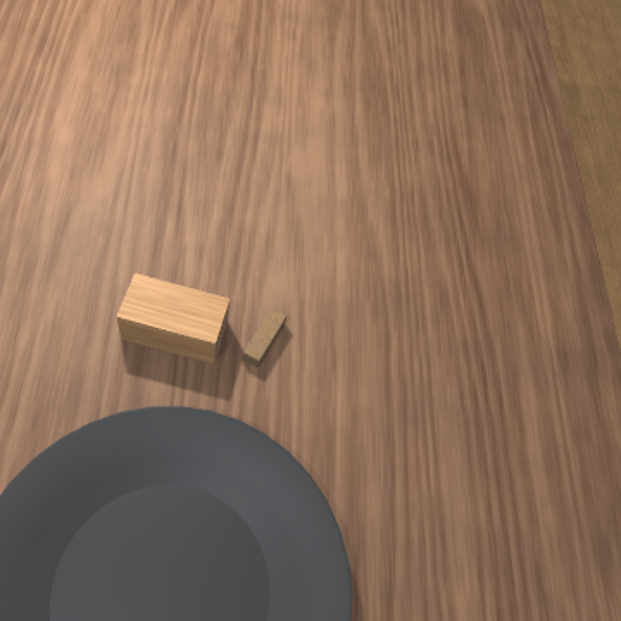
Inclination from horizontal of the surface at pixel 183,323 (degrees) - 1°
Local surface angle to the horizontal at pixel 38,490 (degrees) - 24°
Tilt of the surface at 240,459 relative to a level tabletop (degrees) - 24°
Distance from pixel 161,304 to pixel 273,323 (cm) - 9.7 cm
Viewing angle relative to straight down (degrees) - 30°
